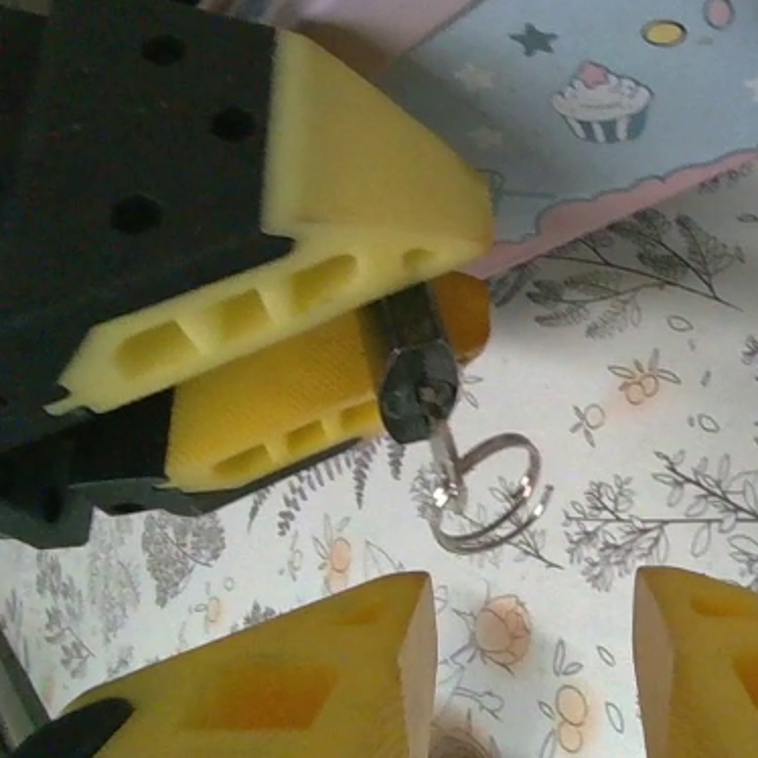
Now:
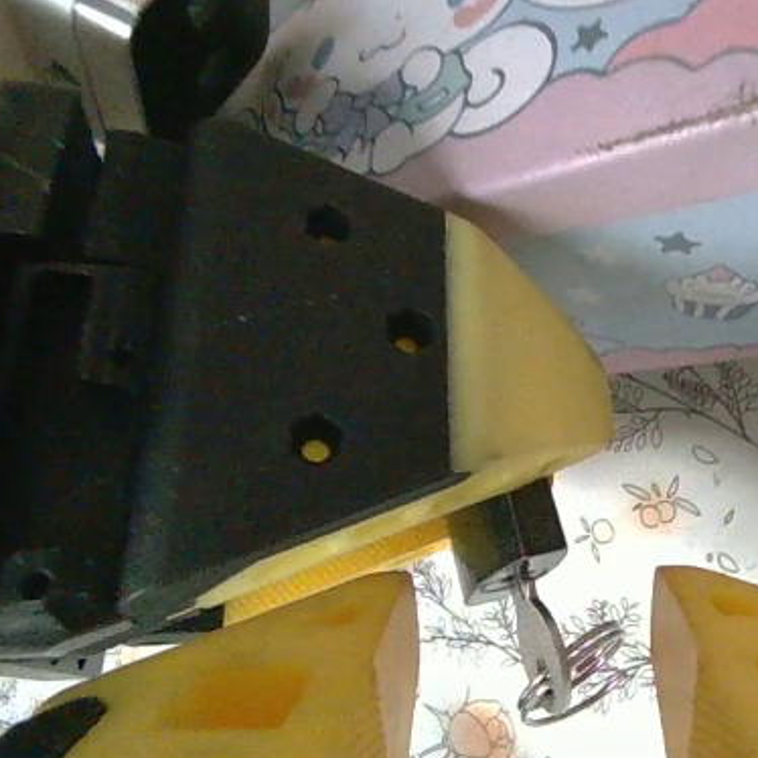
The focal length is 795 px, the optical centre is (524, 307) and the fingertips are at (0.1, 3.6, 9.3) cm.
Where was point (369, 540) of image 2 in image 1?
[248, 344]
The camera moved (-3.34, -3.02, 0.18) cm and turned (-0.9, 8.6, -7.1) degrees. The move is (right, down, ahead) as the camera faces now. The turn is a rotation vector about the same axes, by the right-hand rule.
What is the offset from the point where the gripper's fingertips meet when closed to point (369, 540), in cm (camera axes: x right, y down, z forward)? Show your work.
Same point in image 1: (248, 344)
Lens distortion: small
With the camera's turn undone = (248, 344) rotated by (0.9, -8.6, 7.1) degrees = (104, 289)
Parallax in x = 104 − 369 = -265 px
Pixels from centre = 104 − 524 = -420 px
Depth = (focal length × move right − pixels from centre × move ahead) ÷ parallax = (795 × (-3.34) − (-420) × 0.18) ÷ (-265) = (-2655.3 − (-75.6)) ÷ (-265) = -2579.7 ÷ (-265) = 9.7 cm
Right of the camera = (x − centre x) × depth ÷ focal length = (369 − 524) × 9.7 ÷ 795 = -1.9 cm
Down from the camera = (y − centre y) × depth ÷ focal length = (540 − 307) × 9.7 ÷ 795 = 2.8 cm
Offset = (right, down, depth) − fingertips = (-1.9, 2.8, 9.7) − (0.1, 3.6, 9.3) = (-2.0, -0.8, 0.4) cm
Would closing now pinch that exact spot? maybe
